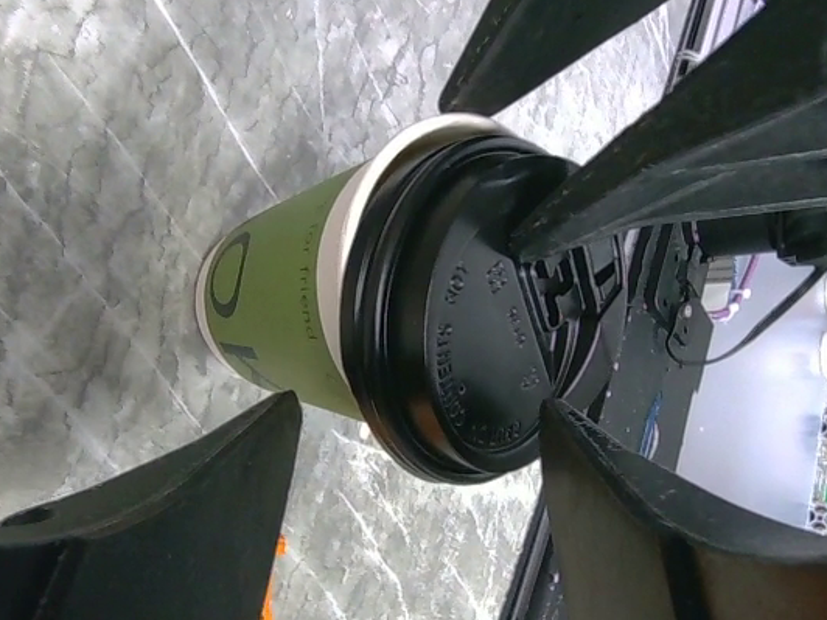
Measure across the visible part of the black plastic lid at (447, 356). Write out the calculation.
Physical size ≈ 7.7 cm
Endpoints: (439, 479), (463, 140)
Size in the image = √((463 − 439)² + (479 − 140)²) = 340 px
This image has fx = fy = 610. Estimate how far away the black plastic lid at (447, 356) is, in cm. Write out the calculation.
Depth = focal length × physical size / size in the image = 610 × 7.7 / 340 = 13.8 cm
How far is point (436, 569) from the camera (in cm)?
29.4
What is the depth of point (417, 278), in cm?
12.2
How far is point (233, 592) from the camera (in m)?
0.10
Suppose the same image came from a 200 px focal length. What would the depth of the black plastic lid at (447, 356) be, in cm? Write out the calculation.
Depth = focal length × physical size / size in the image = 200 × 7.7 / 340 = 4.5 cm
